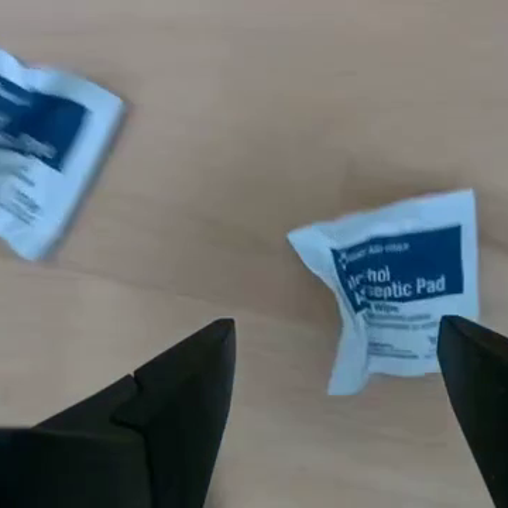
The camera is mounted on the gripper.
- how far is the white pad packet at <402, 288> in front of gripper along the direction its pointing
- 13 mm
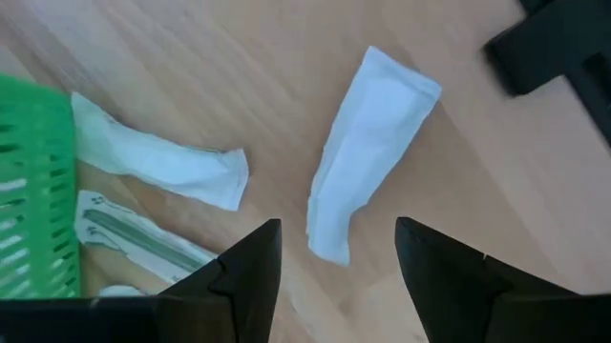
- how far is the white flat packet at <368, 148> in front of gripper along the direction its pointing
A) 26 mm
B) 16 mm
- A
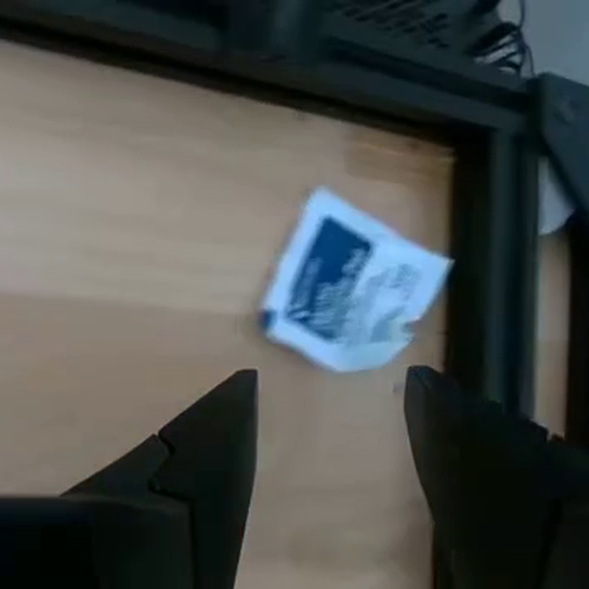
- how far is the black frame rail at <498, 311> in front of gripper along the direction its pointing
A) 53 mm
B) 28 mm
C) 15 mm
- A
